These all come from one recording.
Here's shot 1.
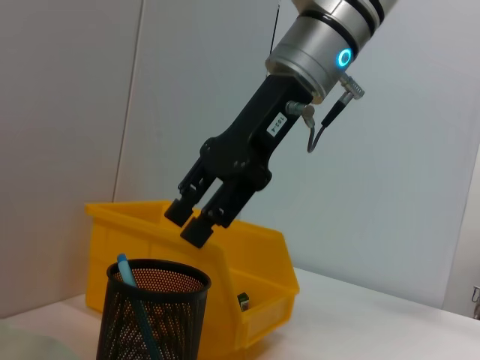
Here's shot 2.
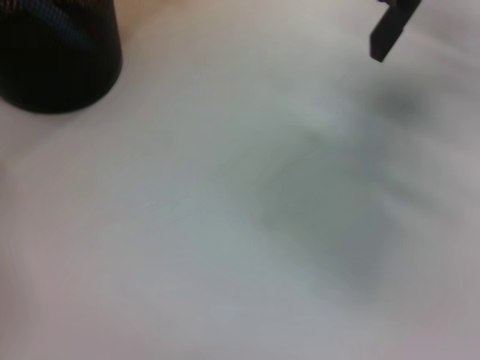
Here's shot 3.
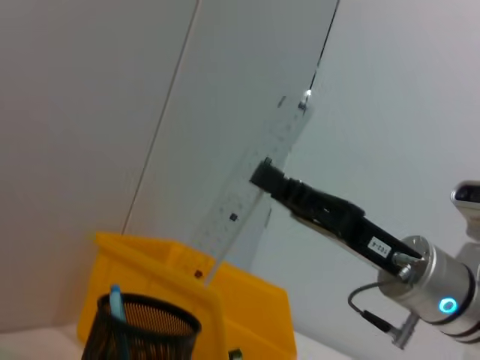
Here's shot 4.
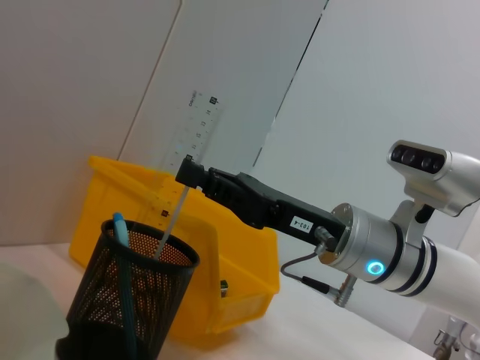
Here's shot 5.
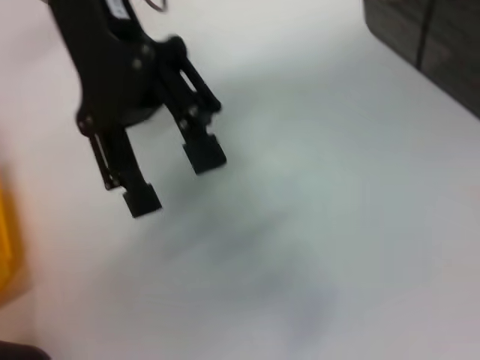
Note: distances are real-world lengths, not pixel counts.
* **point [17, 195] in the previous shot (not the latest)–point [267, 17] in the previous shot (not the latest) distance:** 48cm.
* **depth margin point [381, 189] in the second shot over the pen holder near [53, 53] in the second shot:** 5cm.
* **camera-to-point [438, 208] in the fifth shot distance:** 29cm.
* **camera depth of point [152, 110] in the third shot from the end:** 57cm.
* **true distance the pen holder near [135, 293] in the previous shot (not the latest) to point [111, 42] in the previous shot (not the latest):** 29cm.
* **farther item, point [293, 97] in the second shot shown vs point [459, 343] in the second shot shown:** Point [293, 97] in the second shot shown.
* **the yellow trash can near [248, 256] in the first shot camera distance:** 56cm.
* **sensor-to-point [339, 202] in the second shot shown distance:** 27cm.
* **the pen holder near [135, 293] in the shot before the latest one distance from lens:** 34cm.
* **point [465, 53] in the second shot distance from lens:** 33cm.
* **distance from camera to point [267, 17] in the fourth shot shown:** 75cm.
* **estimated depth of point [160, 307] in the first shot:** 33cm.
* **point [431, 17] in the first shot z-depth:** 80cm.
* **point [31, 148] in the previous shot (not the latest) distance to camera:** 47cm.
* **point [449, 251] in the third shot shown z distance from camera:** 78cm.
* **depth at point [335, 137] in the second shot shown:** 29cm.
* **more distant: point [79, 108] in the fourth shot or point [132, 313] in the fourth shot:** Point [79, 108] in the fourth shot.
